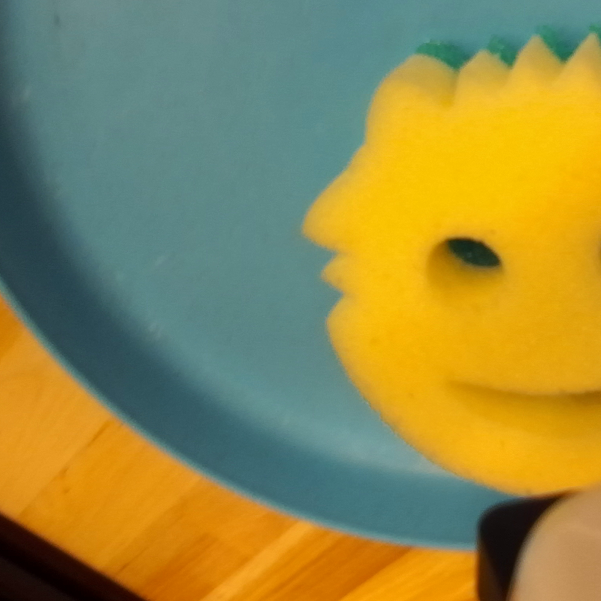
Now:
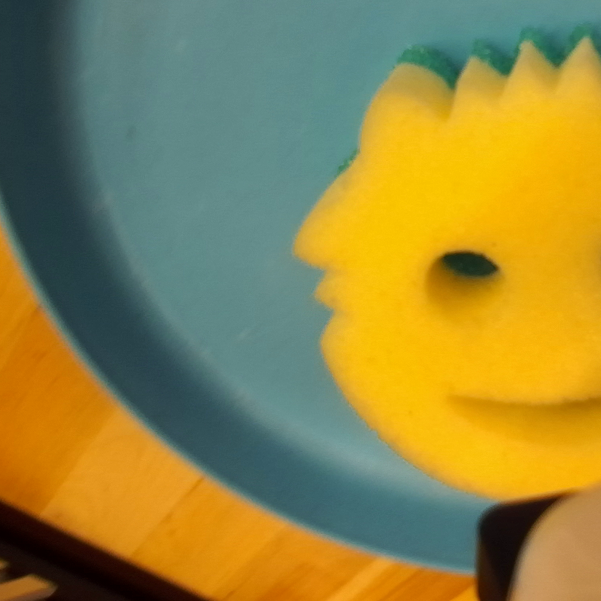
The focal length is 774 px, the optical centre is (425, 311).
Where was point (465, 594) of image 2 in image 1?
[377, 578]
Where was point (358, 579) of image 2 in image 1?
[264, 555]
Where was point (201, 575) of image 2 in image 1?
[94, 542]
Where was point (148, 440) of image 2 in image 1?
[48, 379]
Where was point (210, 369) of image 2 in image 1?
[122, 297]
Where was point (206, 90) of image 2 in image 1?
out of view
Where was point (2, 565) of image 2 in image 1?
out of view
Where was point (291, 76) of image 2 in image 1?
out of view
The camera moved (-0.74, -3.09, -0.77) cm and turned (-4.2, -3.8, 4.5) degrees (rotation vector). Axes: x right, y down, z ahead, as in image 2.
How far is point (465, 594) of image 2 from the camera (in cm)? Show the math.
Same point in image 1: (377, 578)
Lens distortion: small
Corrected for the turn = (377, 578) rotated by (4.2, 3.8, -4.5) degrees = (447, 517)
Shift in y = 517 - 594 = -77 px
Pixels from centre = 517 - 311 = 206 px
Depth = (focal length * move down - pixels from centre * move ahead) / shift = (774 * (-3.09) - 206 * (-0.77)) / (-77) = (-2391.66 - (-158.62)) / (-77) = -2233.04 / (-77) = 29.0 cm
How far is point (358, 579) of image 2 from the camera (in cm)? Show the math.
Same point in image 1: (264, 555)
Lens distortion: small
Corrected for the turn = (264, 555) rotated by (4.2, 3.8, -4.5) degrees = (336, 501)
Shift in y = 501 - 579 = -78 px
Pixels from centre = 501 - 311 = 190 px
Depth = (focal length * move down - pixels from centre * move ahead) / shift = (774 * (-3.09) - 190 * (-0.77)) / (-78) = (-2391.66 - (-146.3)) / (-78) = -2245.36 / (-78) = 28.8 cm
